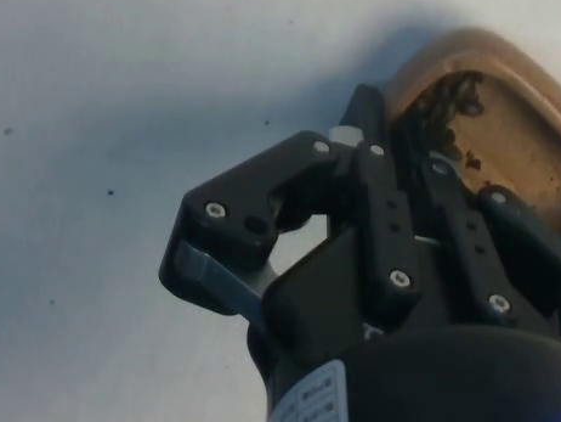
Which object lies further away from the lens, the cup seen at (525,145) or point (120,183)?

point (120,183)

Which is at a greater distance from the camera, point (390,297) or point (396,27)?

point (396,27)

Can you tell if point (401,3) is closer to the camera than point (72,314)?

yep

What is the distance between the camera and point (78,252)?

around 31.7 cm

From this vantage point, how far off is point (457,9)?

around 26.0 cm

